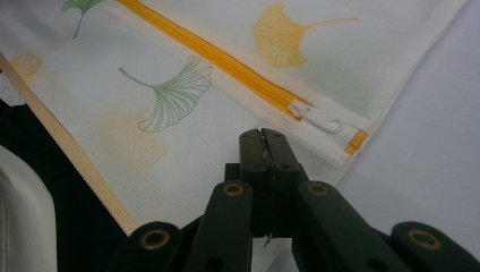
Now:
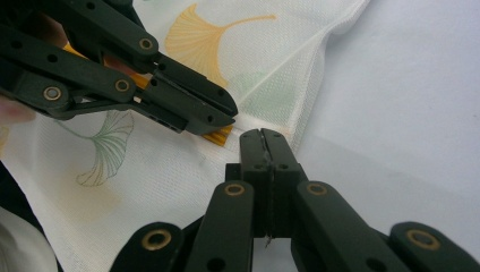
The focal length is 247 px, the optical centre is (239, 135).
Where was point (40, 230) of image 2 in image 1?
[41, 176]
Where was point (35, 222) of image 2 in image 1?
[37, 167]
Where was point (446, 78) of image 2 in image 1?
out of view
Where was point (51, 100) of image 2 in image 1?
moved
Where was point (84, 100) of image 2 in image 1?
moved
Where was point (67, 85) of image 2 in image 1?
moved
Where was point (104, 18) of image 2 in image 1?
out of view
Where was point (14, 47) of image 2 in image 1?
out of view
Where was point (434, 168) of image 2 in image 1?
out of view
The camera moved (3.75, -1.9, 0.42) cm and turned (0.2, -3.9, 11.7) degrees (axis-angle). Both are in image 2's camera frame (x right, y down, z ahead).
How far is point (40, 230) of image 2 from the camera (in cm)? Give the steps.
In image 1: (41, 176)
Lens distortion: small
Without the rotation = (41, 176) rotated by (-0.2, 3.9, -11.7) degrees = (79, 211)
Shift in x = 79 − 40 = 39 px
Pixels from centre = 79 − 239 = -160 px
Depth = (focal length × move right − pixels from centre × move ahead) ÷ shift = (247 × 3.75 − (-160) × 0.42) ÷ 39 = (926.25 − (-67.2)) ÷ 39 = 993.45 ÷ 39 = 25.5 cm
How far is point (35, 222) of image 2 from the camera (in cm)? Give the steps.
In image 1: (37, 167)
Lens distortion: small
Without the rotation = (37, 167) rotated by (-0.2, 3.9, -11.7) degrees = (73, 203)
Shift in x = 73 − 35 = 38 px
Pixels from centre = 73 − 239 = -166 px
Depth = (focal length × move right − pixels from centre × move ahead) ÷ shift = (247 × 3.75 − (-166) × 0.42) ÷ 38 = (926.25 − (-69.72)) ÷ 38 = 995.97 ÷ 38 = 26.2 cm
